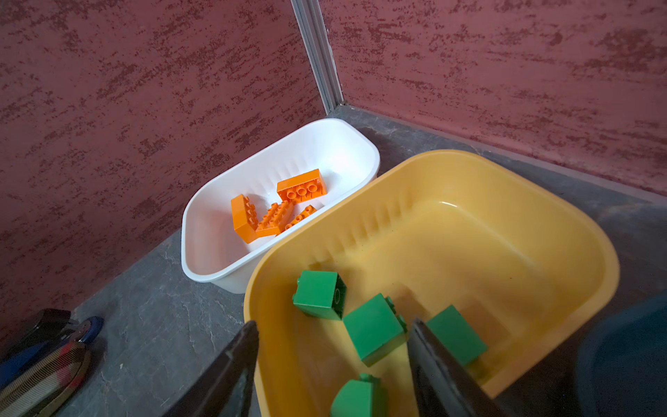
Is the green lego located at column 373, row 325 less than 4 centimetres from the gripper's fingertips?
no
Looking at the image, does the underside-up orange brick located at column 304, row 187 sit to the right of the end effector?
no
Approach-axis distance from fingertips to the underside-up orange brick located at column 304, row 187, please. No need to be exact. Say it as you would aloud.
twenty-four centimetres
